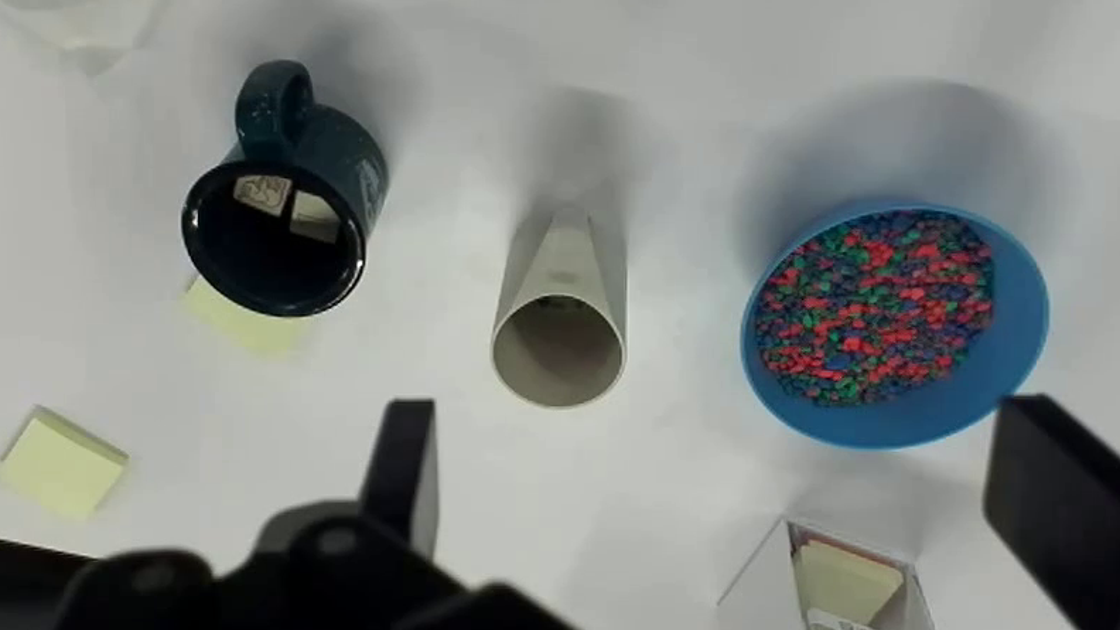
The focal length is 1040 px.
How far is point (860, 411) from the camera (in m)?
0.662
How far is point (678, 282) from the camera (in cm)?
67.9
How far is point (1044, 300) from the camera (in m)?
0.584
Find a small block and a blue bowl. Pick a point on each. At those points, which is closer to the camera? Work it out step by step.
Small block: pixel (60, 465), depth ≈ 82.1 cm
Blue bowl: pixel (946, 405), depth ≈ 64.6 cm
Comparison: 64.6 < 82.1
Closer to the camera: blue bowl
